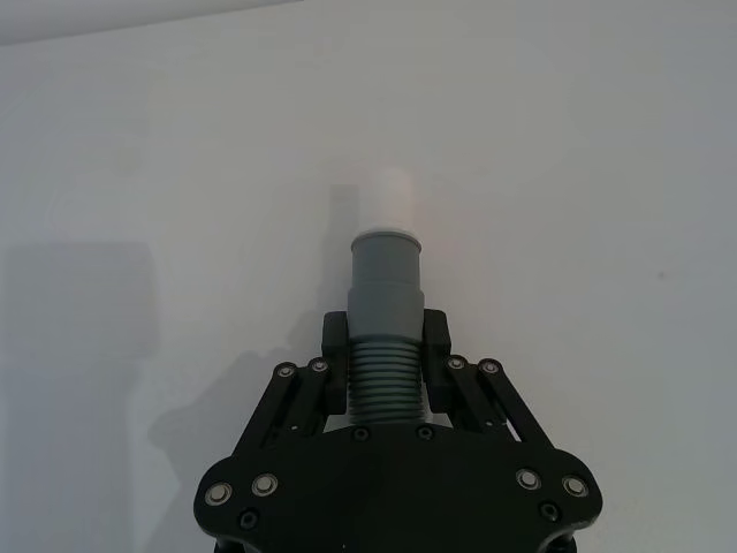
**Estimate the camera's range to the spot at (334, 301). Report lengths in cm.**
That's 19.9 centimeters.

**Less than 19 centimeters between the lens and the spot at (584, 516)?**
yes

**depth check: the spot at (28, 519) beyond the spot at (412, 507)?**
yes

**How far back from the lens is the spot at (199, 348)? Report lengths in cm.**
That's 19.3 centimeters.

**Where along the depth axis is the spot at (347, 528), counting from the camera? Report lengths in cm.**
Its depth is about 8.7 centimeters.

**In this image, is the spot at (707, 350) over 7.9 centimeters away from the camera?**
yes

